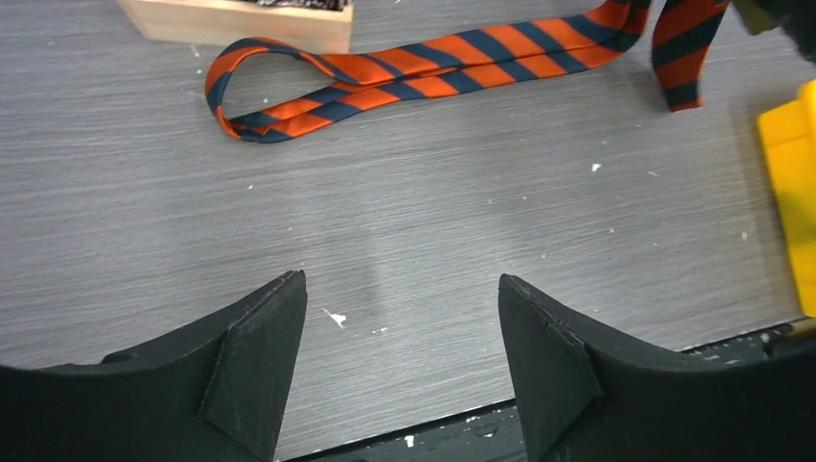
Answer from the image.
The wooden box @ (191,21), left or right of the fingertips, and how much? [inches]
Left 6.2 inches
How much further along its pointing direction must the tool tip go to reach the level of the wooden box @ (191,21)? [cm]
Around 23.2 centimetres
